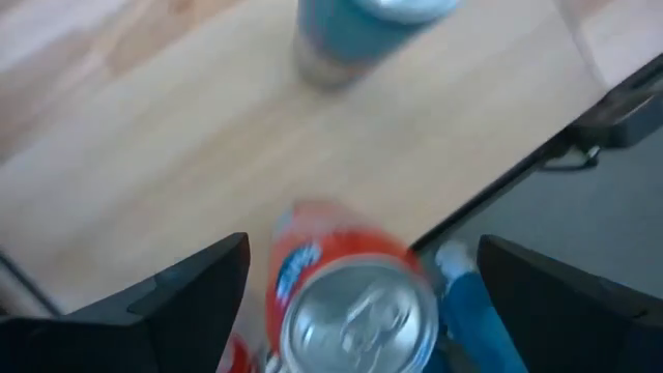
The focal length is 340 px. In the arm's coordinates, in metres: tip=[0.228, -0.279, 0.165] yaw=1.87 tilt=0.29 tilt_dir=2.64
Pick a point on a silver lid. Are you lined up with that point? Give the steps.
Silver lid: pixel (358, 311)
Spot straight below the gripper: (365, 248)
Gap right in the picture: about -0.003 m
Gap up in the picture: about -0.021 m
Picture right, in the arm's axes = (cos(yaw), sin(yaw)) = (cos(1.87), sin(1.87)) = (-0.295, 0.956)
Picture up, in the arm's axes = (-sin(yaw), cos(yaw)) = (-0.956, -0.295)
Move = gap right * picture right + gap up * picture up = -0.003 * (-0.295, 0.956) + (-0.021) * (-0.956, -0.295) = (0.021, 0.003) m
Goal = tip + move = (0.228, -0.279) + (0.021, 0.003) = (0.249, -0.276) m
Length of the move = sqrt(0.021^2 + 0.003^2) = 0.021 m
Lined up (within 0.02 m)? 0.021 >= 0.02, so no
